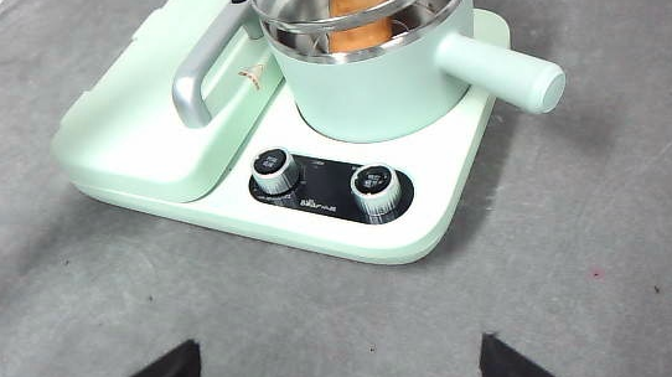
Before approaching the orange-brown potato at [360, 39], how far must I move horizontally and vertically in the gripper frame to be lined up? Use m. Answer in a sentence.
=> To line the gripper up with the orange-brown potato at [360, 39] in its own frame, it should move 0.015 m to the right and 0.051 m up.
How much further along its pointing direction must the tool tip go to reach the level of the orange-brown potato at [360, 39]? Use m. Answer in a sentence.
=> The axial distance from the jaws to the orange-brown potato at [360, 39] is 0.285 m.
